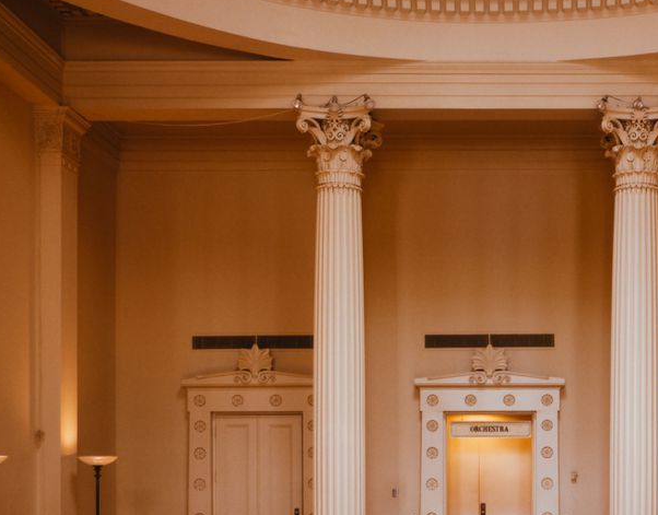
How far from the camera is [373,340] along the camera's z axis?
65.4 feet

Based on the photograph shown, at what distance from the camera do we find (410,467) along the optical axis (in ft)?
64.7

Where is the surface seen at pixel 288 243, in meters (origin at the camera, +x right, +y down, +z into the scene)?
(-0.63, -0.23, 20.57)

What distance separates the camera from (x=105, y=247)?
67.0ft

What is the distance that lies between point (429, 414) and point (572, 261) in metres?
3.21

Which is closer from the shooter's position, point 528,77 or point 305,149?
point 528,77

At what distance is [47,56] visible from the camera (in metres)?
16.9

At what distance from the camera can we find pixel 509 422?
1957 centimetres

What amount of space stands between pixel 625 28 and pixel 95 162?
835cm

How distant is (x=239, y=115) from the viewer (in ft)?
57.7

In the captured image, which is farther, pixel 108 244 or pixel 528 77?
pixel 108 244

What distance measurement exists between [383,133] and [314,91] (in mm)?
3083

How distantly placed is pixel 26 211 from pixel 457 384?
22.1ft

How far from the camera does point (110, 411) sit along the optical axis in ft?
67.4

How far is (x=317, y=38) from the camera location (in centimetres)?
1632

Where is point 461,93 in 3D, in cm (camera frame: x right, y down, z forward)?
(172, -214, 1658)

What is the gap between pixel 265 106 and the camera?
17.1 m

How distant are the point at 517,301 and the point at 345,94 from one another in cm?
497

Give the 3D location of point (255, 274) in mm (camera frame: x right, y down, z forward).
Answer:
(-1142, 263, 20613)

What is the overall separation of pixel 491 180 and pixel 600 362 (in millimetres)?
3285

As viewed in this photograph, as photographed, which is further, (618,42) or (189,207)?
(189,207)
